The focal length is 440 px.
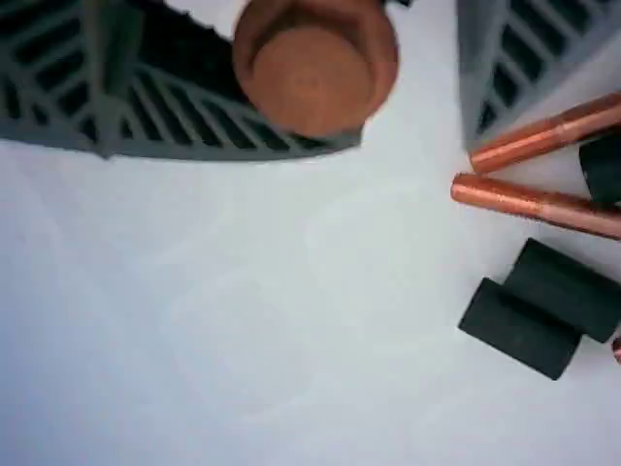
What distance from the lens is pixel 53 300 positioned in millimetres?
232

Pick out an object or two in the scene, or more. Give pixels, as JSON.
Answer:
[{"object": "round-headed copper bolt", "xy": [315, 64]}]

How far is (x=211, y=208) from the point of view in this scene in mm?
273

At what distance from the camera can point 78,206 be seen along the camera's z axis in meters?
0.248

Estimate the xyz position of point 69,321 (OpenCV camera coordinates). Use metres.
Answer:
(-0.121, 0.049, 0.232)

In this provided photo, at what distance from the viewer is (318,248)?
0.288m

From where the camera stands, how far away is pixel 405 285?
0.984 ft

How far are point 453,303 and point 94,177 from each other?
246 millimetres

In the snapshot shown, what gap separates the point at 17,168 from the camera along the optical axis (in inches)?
9.62

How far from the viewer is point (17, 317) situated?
0.226 m

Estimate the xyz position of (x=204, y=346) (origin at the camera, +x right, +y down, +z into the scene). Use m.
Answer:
(-0.054, 0.067, 0.249)

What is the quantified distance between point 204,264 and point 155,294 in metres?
0.032

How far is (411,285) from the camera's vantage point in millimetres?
302

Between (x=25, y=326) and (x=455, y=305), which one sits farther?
(x=455, y=305)

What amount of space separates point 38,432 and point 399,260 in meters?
0.228

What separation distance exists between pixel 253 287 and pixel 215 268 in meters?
0.026
